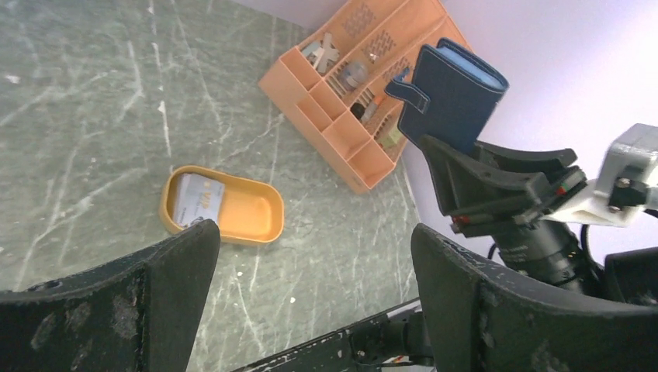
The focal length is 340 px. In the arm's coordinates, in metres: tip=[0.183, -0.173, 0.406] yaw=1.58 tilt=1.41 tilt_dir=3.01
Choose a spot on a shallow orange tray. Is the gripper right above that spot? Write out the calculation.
Shallow orange tray: pixel (250, 216)
Spot straight below the gripper: (121, 308)
Error right in the image ≈ 0.156 m
Error up in the image ≈ 0.164 m
Image right, in the arm's axes = (cos(yaw), sin(yaw)) = (cos(1.58), sin(1.58)) = (-0.009, 1.000)
Image up, in the arm's axes = (-sin(yaw), cos(yaw)) = (-1.000, -0.009)
Move = error right × image right + error up × image up = 0.156 × (-0.009, 1.000) + 0.164 × (-1.000, -0.009) = (-0.165, 0.155) m
New position = tip + move = (0.183, -0.173) + (-0.165, 0.155) = (0.018, -0.018) m
Distance to move = √((-0.165)² + 0.155²) = 0.226 m
Lined up (within 0.02 m)? 0.226 ≥ 0.02, so no
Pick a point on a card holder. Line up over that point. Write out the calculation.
Card holder: pixel (451, 96)
Spot straight below the gripper: (121, 308)
Error right in the image ≈ 0.127 m
Error up in the image ≈ 0.141 m
Image right, in the arm's axes = (cos(yaw), sin(yaw)) = (cos(1.58), sin(1.58)) = (-0.009, 1.000)
Image up, in the arm's axes = (-sin(yaw), cos(yaw)) = (-1.000, -0.009)
Move = error right × image right + error up × image up = 0.127 × (-0.009, 1.000) + 0.141 × (-1.000, -0.009) = (-0.142, 0.126) m
New position = tip + move = (0.183, -0.173) + (-0.142, 0.126) = (0.041, -0.047) m
Distance to move = √((-0.142)² + 0.126²) = 0.190 m
Lined up before the move (within 0.02 m)? 0.190 ≥ 0.02, so no
